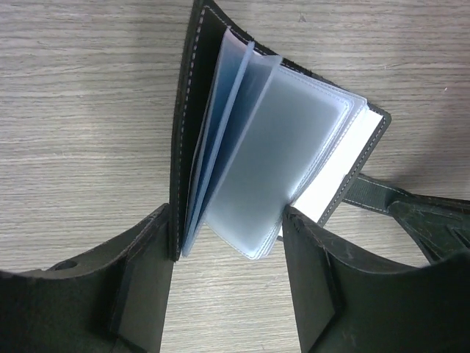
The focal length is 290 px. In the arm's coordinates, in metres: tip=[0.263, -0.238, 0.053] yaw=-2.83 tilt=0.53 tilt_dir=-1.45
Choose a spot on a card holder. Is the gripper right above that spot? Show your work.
Card holder: at (269, 136)
Going straight down, the gripper lands at: (229, 213)
Gap right in the image ≈ 0.019 m
Gap up in the image ≈ 0.041 m
Image right, in the arm's axes = (cos(yaw), sin(yaw)) = (cos(-2.83), sin(-2.83)) = (-0.952, -0.307)
Image up, in the arm's axes = (-sin(yaw), cos(yaw)) = (0.307, -0.952)
Move = gap right × image right + gap up × image up = 0.019 × (-0.952, -0.307) + 0.041 × (0.307, -0.952) = (-0.006, -0.045) m
Target = tip + move = (0.263, -0.238) + (-0.006, -0.045) = (0.257, -0.283) m
Distance to move = √((-0.006)² + (-0.045)²) = 0.045 m
Lined up (within 0.02 m)? 0.045 ≥ 0.02, so no
